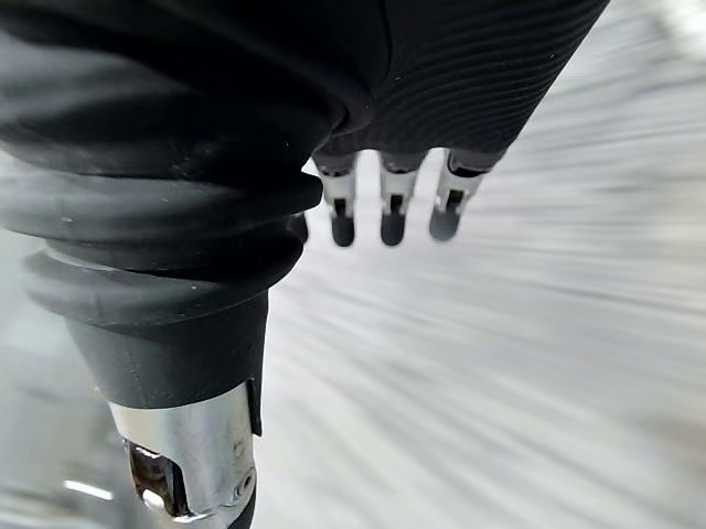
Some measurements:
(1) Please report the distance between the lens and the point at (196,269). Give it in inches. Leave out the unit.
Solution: 2.1
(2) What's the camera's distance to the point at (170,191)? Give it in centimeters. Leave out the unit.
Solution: 4.7
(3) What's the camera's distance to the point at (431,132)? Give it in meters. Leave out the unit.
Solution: 0.082
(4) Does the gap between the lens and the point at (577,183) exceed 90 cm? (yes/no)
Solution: No.
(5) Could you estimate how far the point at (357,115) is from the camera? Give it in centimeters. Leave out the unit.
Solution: 6.2
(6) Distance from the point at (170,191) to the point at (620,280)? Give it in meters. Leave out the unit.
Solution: 0.608
